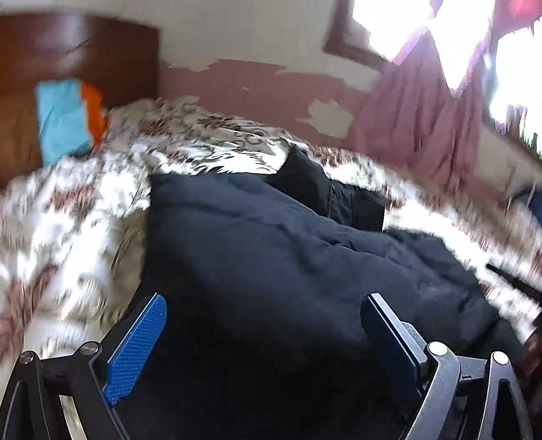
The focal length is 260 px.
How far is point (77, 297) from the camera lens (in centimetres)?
14.8

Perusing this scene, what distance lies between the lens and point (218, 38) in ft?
3.344

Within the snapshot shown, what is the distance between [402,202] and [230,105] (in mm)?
930

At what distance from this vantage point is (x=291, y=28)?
37.10 inches

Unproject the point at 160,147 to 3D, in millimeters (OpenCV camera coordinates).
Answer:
(-348, -230, 731)

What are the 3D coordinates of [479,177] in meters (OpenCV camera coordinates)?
(1.087, -0.228, 0.988)

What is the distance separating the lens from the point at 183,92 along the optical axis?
3.867 ft

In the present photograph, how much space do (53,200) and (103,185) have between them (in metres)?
0.114

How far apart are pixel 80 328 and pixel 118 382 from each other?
11.2cm

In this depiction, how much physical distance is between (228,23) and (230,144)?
73.3 centimetres

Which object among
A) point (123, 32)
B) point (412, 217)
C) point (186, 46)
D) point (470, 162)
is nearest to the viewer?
point (412, 217)

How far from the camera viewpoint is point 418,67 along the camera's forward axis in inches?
33.17

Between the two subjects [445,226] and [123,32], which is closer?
[445,226]

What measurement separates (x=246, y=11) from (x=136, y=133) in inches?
31.78

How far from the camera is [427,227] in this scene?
506 mm

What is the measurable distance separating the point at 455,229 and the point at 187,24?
1.448 m

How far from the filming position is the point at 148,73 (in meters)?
1.027

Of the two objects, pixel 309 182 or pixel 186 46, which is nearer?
pixel 309 182

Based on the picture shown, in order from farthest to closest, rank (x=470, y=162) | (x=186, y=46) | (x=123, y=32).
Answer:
(x=186, y=46), (x=470, y=162), (x=123, y=32)

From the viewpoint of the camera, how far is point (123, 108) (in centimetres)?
86.5

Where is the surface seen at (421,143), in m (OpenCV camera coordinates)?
(0.693, -0.354, 0.989)

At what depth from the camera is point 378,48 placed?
926 mm

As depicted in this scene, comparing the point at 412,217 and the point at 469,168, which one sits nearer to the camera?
the point at 412,217
